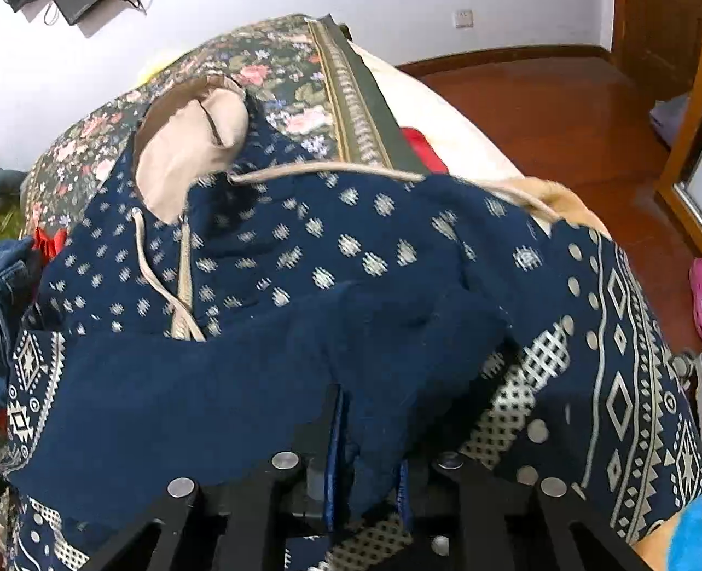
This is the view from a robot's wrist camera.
**distance the surface at (284, 176) and the wooden floor at (564, 115)**
122.6 centimeters

**Along the viewing direction, how far away is the wooden floor at (564, 115)?**
93.9 centimeters

**Say the depth of the surface at (511, 70).**
115.3 centimeters

**Tell me the distance from the camera to the surface at (470, 275).**
12.6 centimeters

